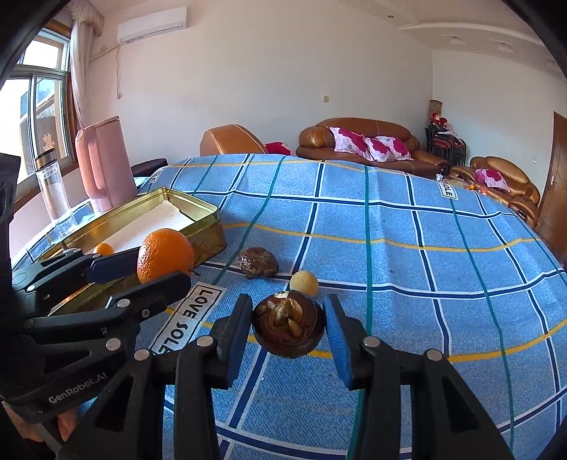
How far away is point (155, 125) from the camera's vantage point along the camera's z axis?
1.820m

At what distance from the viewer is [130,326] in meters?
0.078

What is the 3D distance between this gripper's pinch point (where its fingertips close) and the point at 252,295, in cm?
8.1

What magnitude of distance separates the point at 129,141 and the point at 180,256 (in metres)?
2.632

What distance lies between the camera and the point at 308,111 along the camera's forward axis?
2378mm

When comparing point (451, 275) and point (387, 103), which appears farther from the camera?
point (387, 103)

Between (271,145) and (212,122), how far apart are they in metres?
0.833

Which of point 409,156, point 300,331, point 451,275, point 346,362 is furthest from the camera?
point 409,156

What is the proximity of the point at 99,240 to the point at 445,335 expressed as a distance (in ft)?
1.598

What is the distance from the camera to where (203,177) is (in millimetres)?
404

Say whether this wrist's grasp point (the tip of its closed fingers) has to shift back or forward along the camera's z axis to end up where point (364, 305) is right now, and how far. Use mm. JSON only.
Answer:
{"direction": "forward", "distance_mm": 56}

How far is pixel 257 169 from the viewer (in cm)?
38.4

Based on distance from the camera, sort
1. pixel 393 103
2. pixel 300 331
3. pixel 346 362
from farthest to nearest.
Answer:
pixel 393 103
pixel 300 331
pixel 346 362

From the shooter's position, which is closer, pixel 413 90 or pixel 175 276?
pixel 175 276

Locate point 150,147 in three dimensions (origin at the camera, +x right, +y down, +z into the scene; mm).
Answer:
(-1528, -1088, 1932)

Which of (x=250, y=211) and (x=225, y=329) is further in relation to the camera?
(x=250, y=211)

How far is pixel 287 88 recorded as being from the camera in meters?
2.132

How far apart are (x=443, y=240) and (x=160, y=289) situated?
319 mm

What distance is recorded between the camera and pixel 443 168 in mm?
2442

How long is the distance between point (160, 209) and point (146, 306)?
31.0 centimetres

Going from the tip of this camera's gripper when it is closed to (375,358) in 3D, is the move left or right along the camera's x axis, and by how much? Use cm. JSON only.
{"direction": "right", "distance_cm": 3.1}

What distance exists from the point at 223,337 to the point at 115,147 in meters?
0.528

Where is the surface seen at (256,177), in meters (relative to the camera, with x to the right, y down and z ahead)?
(-0.053, -0.119, 0.374)

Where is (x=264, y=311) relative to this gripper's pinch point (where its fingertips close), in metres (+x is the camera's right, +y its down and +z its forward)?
(-0.013, -0.001, -0.019)

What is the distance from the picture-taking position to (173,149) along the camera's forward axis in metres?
2.060

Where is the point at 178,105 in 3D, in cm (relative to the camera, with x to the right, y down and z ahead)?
(-117.2, -150.9, 180.8)

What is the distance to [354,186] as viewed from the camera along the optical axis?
1.066 ft
